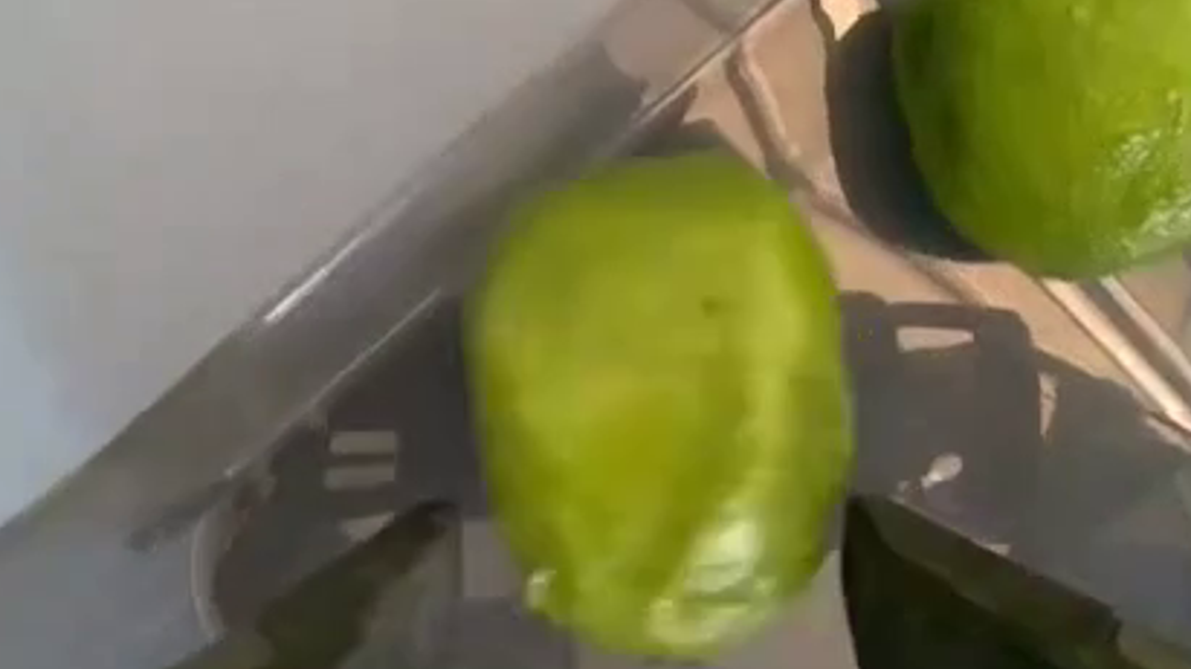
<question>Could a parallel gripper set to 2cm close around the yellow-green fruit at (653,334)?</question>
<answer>No.</answer>
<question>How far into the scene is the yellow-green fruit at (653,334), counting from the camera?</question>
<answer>9.9cm.</answer>
